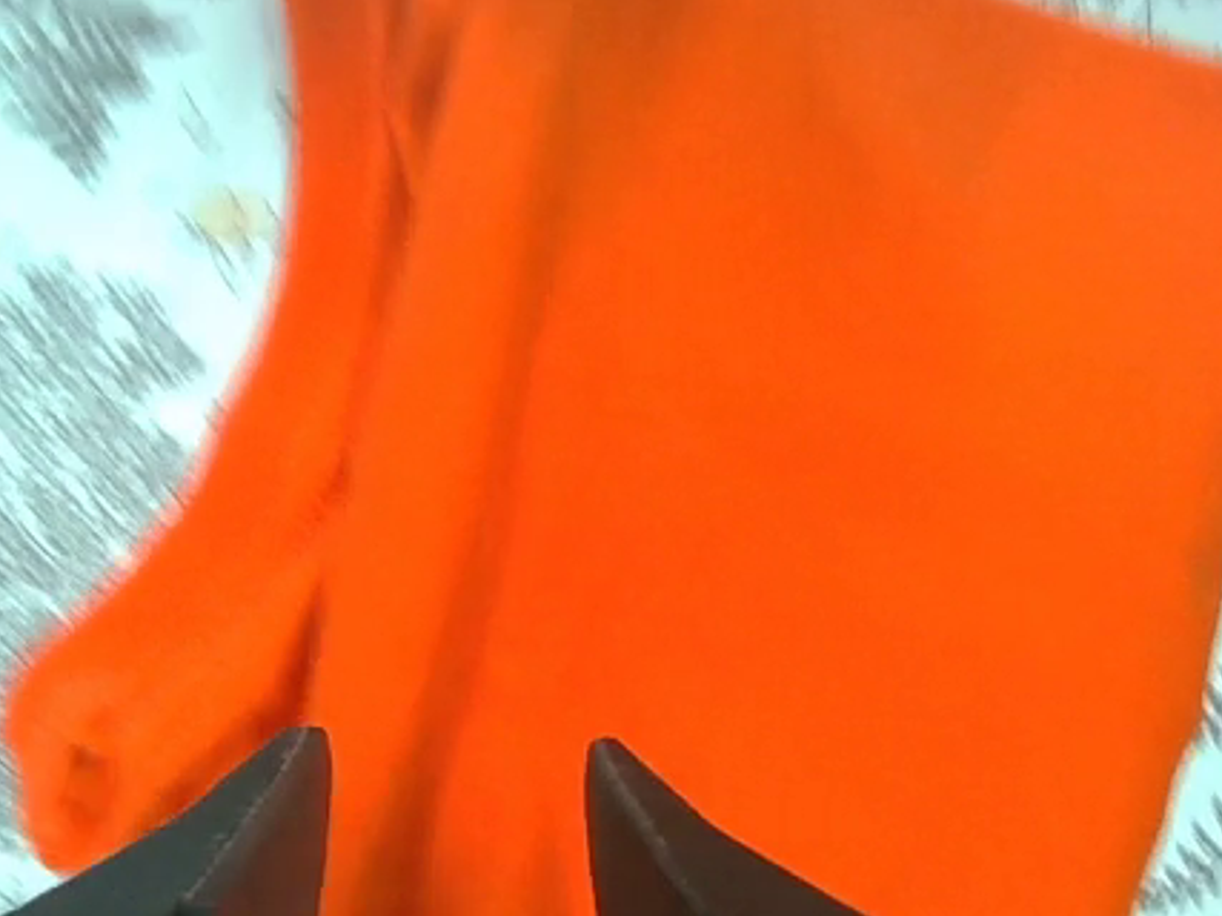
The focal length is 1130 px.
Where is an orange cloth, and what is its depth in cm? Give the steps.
Location: (762, 382)
Edges: (255, 361), (1203, 667)
Size in pixels = √((1203 − 255)² + (667 − 361)²) = 996 px
Real size ≈ 21.4 cm
Depth = focal length × real size / size in pixels = 1130 × 21.4 / 996 = 24.3 cm
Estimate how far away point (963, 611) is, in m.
0.22
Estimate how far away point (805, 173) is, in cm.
22.7
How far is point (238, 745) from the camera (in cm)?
21.4
